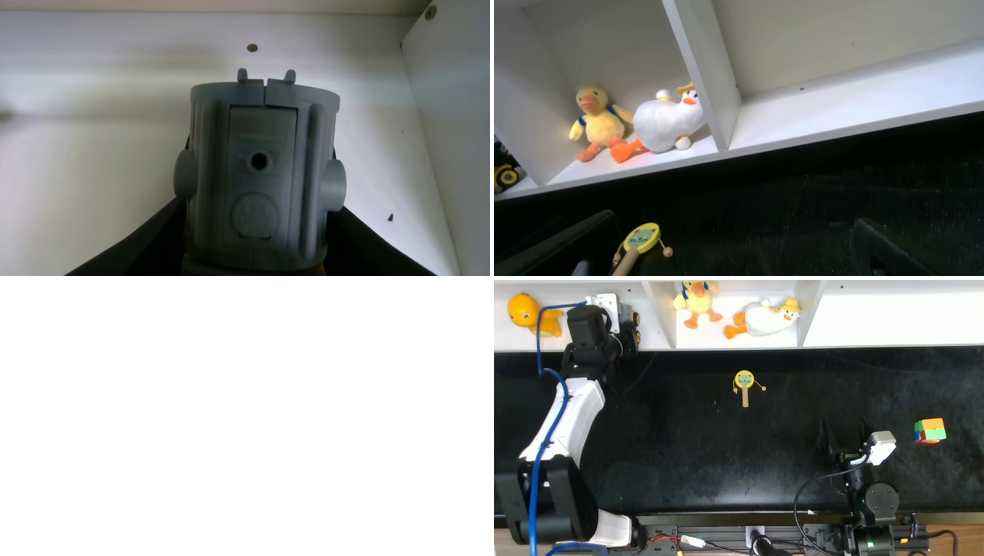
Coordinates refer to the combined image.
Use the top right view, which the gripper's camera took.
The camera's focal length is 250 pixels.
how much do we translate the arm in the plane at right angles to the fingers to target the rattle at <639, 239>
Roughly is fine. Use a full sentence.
To point right at the rattle at <639, 239>, I need to shift 5in to the left and 8in down.
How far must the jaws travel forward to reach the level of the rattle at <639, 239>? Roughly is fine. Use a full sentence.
The remaining forward travel before the fingers are even with the rattle at <639, 239> is 6in.
